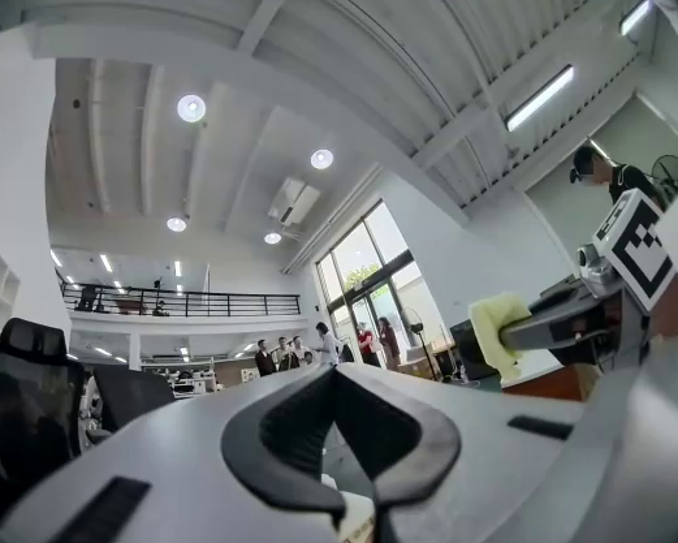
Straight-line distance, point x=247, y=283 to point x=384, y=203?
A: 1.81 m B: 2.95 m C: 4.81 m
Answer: C
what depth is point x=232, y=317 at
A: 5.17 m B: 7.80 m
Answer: A
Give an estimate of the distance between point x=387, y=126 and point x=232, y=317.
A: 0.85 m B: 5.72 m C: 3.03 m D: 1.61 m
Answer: B
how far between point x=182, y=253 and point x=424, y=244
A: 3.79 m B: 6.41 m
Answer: B
